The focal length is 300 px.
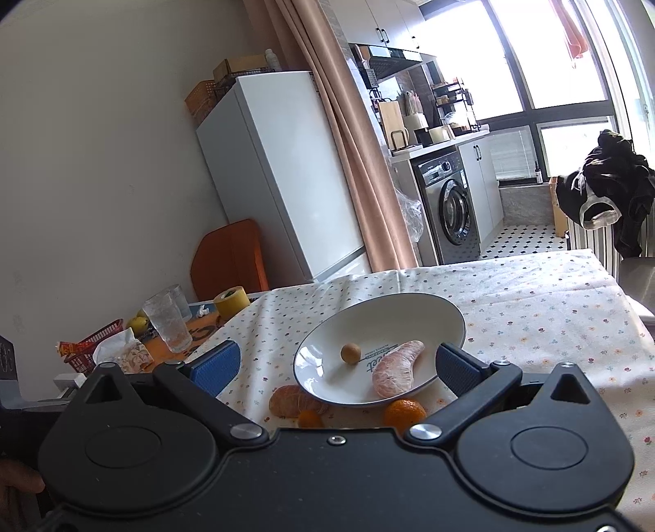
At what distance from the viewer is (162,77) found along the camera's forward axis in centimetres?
116.1

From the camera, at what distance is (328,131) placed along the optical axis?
3.996 ft

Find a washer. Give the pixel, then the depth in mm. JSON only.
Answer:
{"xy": [452, 206], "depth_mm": 1804}

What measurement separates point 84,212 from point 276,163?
0.90 meters

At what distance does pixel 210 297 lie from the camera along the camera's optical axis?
1338 millimetres

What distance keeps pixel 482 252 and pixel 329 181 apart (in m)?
1.46

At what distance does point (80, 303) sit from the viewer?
3.181ft

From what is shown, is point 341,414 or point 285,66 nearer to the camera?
point 341,414

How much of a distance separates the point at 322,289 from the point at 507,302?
37.3 cm

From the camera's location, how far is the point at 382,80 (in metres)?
2.22

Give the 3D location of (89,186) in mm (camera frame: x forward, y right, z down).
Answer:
(989, -1095, -371)

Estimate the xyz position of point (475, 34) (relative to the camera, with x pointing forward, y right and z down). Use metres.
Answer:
(1.874, 1.222, -2.070)

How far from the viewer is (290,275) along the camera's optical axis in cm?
123.1

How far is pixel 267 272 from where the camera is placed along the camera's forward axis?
1345mm

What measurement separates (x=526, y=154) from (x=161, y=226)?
2769mm

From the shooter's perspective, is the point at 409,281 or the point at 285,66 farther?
the point at 285,66

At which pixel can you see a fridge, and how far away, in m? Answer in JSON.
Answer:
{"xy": [278, 172], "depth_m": 1.066}

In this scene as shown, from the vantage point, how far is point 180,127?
1266mm

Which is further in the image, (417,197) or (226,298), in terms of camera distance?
(417,197)
